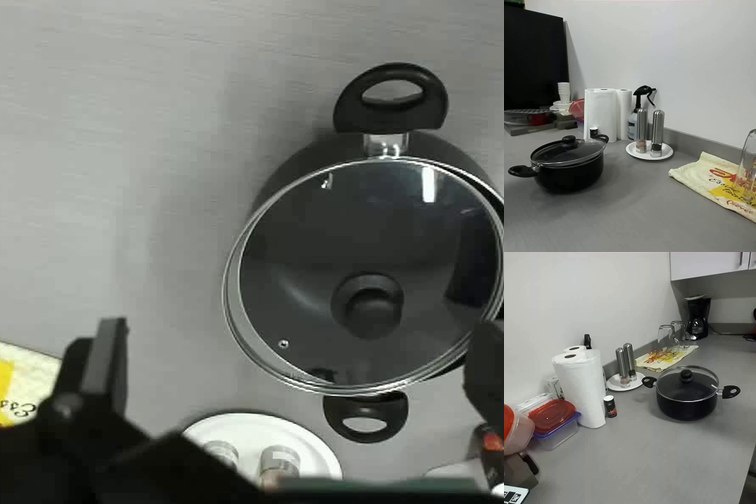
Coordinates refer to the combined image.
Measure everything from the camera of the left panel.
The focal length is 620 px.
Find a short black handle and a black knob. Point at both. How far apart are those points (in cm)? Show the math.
Short black handle: at (388, 118), depth ≈ 47.2 cm
Black knob: at (373, 307), depth ≈ 51.2 cm
Gap in the image plane ≈ 14.7 cm
Depth gap = 51.2 - 47.2 = 4.0 cm
Distance = sqrt(gap in the image plane^2 + depth gap^2) = sqrt(14.7^2 + 4.0^2) = 15.2 cm
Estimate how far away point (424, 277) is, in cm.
56.5
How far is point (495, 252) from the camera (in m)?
0.533
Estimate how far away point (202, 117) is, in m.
0.616
